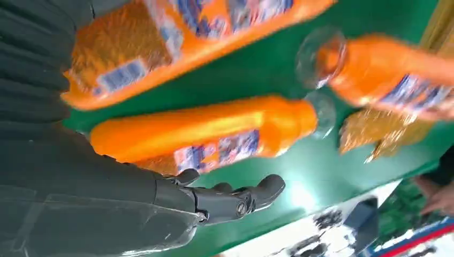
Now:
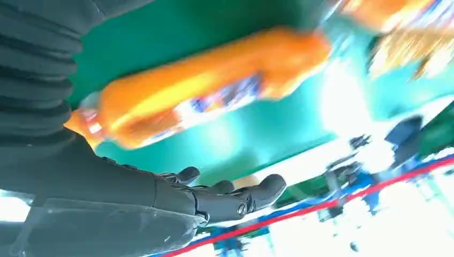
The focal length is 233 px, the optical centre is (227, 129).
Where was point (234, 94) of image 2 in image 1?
[231, 148]
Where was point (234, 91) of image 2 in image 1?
[231, 145]
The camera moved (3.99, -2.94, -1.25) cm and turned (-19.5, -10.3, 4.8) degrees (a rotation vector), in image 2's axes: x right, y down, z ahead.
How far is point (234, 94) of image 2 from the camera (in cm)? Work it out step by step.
Match in image 1: (231, 148)
Lens distortion: small
Corrected for the turn = (231, 148) rotated by (19.5, 10.3, -4.8) degrees = (273, 64)
Disparity in x = 273 - 234 = 39 px
Pixels from centre = 273 - 227 = 46 px
Depth = (focal length * move right - pixels from centre * move ahead) / disparity = (233 * 3.99 - 46 * (-1.25)) / 39 = (929.67 - (-57.5)) / 39 = 987.17 / 39 = 25.3 cm
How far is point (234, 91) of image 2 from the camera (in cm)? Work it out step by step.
Match in image 1: (231, 145)
Lens distortion: small
Corrected for the turn = (231, 145) rotated by (19.5, 10.3, -4.8) degrees = (273, 61)
Disparity in x = 273 - 234 = 39 px
Pixels from centre = 273 - 227 = 46 px
Depth = (focal length * move right - pixels from centre * move ahead) / disparity = (233 * 3.99 - 46 * (-1.25)) / 39 = (929.67 - (-57.5)) / 39 = 987.17 / 39 = 25.3 cm
